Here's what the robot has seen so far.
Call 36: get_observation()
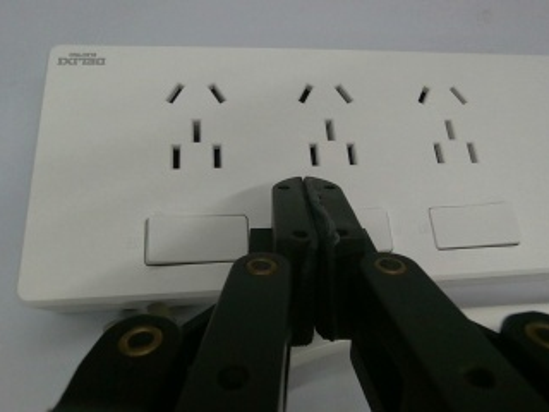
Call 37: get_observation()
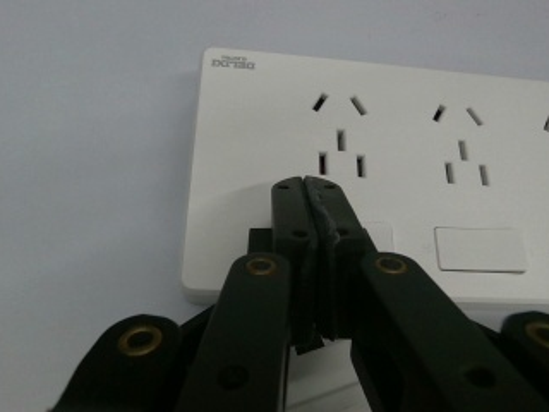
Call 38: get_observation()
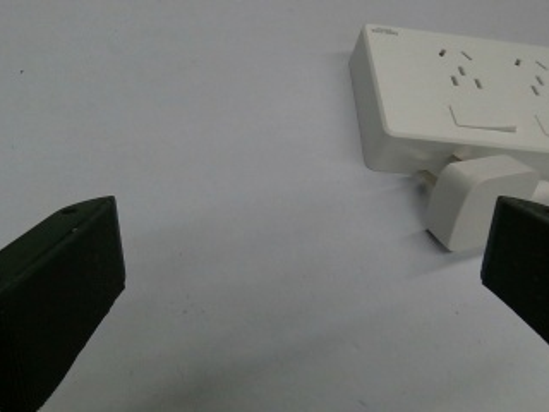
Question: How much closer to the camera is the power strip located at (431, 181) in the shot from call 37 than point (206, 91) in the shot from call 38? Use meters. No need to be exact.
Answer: 0.07

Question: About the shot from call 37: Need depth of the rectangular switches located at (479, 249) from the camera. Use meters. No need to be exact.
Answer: 0.12

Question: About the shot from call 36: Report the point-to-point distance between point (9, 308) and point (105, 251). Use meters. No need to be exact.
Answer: 0.05

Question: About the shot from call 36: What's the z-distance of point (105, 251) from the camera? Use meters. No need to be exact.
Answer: 0.11

